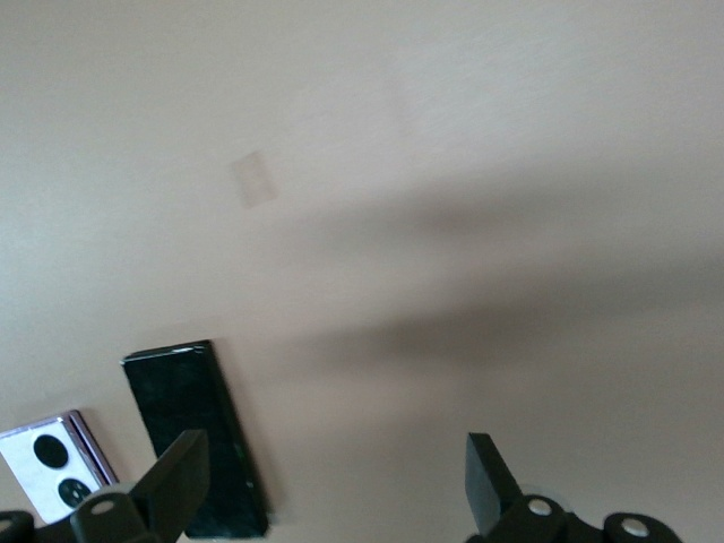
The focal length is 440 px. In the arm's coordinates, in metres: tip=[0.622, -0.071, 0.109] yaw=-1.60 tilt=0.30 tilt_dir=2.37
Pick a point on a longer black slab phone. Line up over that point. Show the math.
Longer black slab phone: pixel (177, 381)
Going straight down, the gripper lands at: (386, 321)
Gap right in the image ≈ -0.147 m
Gap up in the image ≈ -0.051 m
Image right, in the arm's axes = (cos(yaw), sin(yaw)) = (cos(-1.60), sin(-1.60)) = (-0.029, -1.000)
Image up, in the arm's axes = (-sin(yaw), cos(yaw)) = (1.000, -0.029)
Move = gap right * image right + gap up * image up = -0.147 * (-0.029, -1.000) + (-0.051) * (1.000, -0.029) = (-0.047, 0.148) m
Target = tip + move = (0.622, -0.071) + (-0.047, 0.148) = (0.575, 0.077) m
Distance to move = sqrt((-0.047)^2 + 0.148^2) = 0.155 m
Lined up before moving (within 0.02 m)? 0.155 >= 0.02, so no
